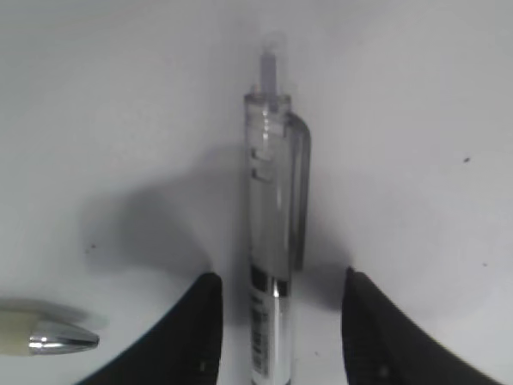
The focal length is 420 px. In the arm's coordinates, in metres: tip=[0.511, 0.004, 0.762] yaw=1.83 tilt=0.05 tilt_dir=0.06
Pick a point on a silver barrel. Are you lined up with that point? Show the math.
Silver barrel: pixel (273, 258)
Where the gripper would land: (283, 302)
Error right in the image ≈ -0.003 m
Error up in the image ≈ 0.018 m
Image right, in the arm's axes = (cos(yaw), sin(yaw)) = (cos(1.83), sin(1.83)) = (-0.256, 0.967)
Image up, in the arm's axes = (-sin(yaw), cos(yaw)) = (-0.967, -0.256)
Move = error right × image right + error up × image up = -0.003 × (-0.256, 0.967) + 0.018 × (-0.967, -0.256) = (-0.017, -0.008) m
New position = tip + move = (0.511, 0.004) + (-0.017, -0.008) = (0.494, -0.004) m
Length of the move = √((-0.017)² + (-0.008)²) = 0.019 m
Lined up (within 0.02 m)? 0.019 < 0.02, so yes
